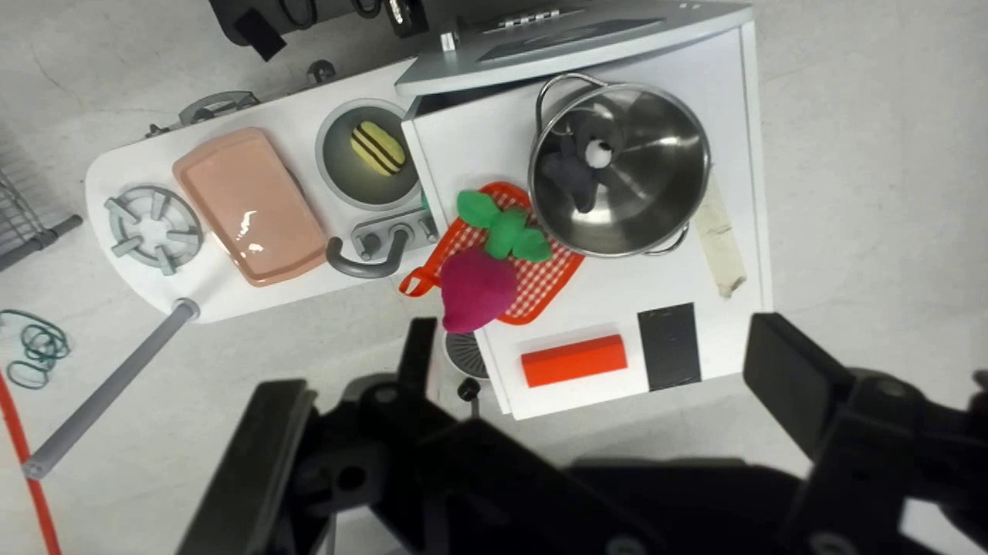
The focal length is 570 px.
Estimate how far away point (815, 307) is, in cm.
139.7
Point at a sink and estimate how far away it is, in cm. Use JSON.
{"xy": [345, 173], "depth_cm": 82.2}
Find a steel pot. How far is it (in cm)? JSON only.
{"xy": [660, 173], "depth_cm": 40.1}
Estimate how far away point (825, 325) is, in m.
1.42
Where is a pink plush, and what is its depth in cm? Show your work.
Location: (476, 287)
Edge pixels: (475, 246), (483, 326)
Size in the image = sqrt((483 - 475)^2 + (326 - 246)^2) = 80 px
Physical size ≈ 6.2 cm
Distance = focal length * physical size / size in the image = 570 * 6.2 / 80 = 44.2 cm
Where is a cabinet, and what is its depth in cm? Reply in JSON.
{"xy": [610, 297], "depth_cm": 48.0}
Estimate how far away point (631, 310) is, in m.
0.48
